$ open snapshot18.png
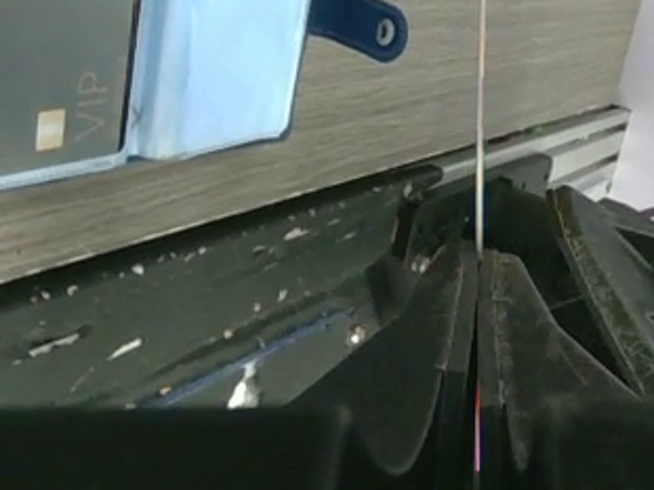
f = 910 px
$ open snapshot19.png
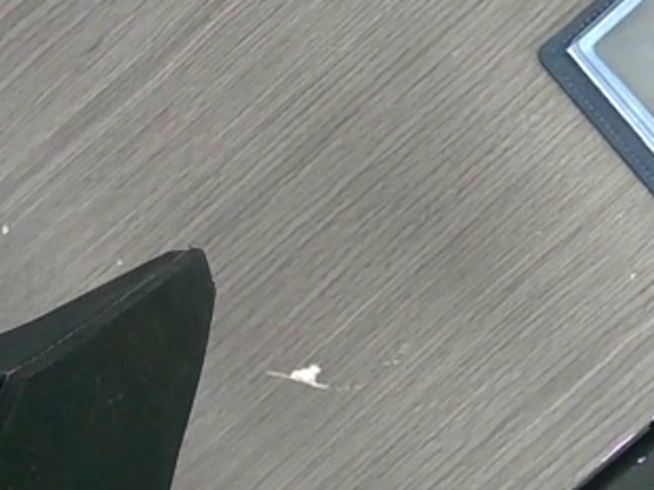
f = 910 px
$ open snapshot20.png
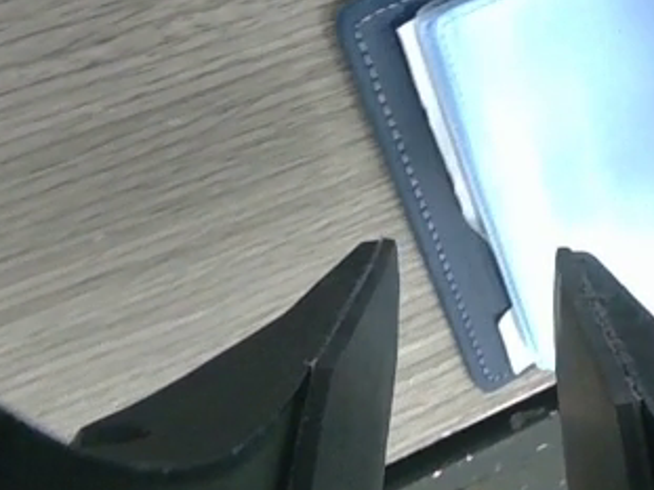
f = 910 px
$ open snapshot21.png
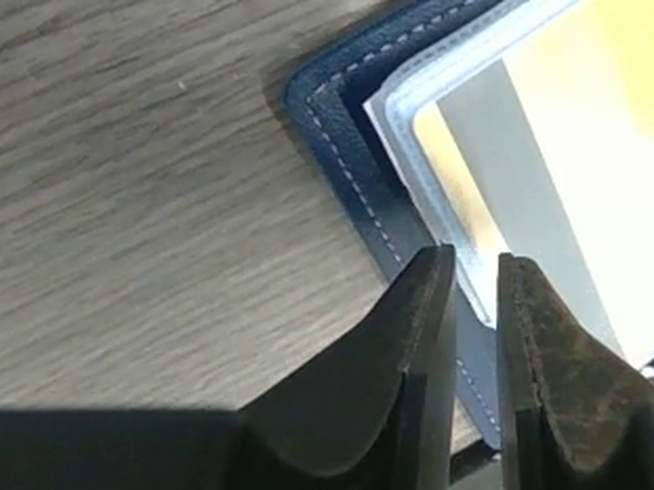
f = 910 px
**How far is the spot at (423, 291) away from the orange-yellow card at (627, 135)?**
Around 61 mm, point to point.

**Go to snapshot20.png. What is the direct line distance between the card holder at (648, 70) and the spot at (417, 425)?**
They're about 101 mm apart.

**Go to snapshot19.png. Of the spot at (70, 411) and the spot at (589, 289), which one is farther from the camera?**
I'd go with the spot at (589, 289).

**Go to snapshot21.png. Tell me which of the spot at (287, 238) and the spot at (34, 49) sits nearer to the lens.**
The spot at (34, 49), it seems.

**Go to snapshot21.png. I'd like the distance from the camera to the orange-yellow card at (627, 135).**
The orange-yellow card at (627, 135) sits about 157 mm away.

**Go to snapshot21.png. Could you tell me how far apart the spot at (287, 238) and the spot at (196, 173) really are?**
Best guess: 20 mm.

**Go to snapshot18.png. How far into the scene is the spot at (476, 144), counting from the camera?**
It's roughly 529 mm from the lens.

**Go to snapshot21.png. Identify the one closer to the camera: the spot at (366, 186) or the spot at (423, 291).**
The spot at (423, 291) is closer to the camera.

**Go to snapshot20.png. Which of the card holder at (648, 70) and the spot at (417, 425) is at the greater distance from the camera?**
The more distant is the spot at (417, 425).

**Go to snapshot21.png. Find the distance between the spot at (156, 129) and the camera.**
137 mm from the camera.

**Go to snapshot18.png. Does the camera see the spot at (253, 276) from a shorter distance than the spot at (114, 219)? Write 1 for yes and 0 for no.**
0

